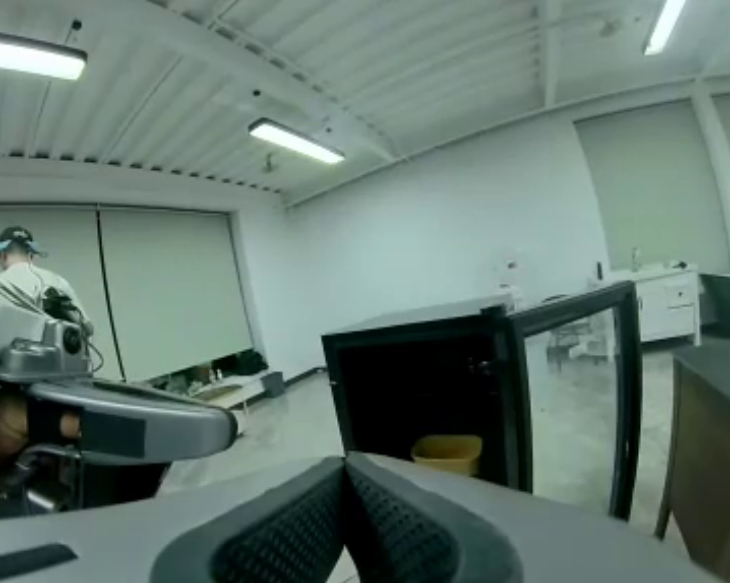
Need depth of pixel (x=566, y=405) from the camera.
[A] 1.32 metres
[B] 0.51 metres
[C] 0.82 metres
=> B
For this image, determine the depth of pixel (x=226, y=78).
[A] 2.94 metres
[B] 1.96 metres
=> B
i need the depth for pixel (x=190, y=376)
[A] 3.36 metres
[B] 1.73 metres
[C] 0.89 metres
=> A
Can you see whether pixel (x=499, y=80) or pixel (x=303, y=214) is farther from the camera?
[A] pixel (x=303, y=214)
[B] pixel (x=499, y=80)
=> A
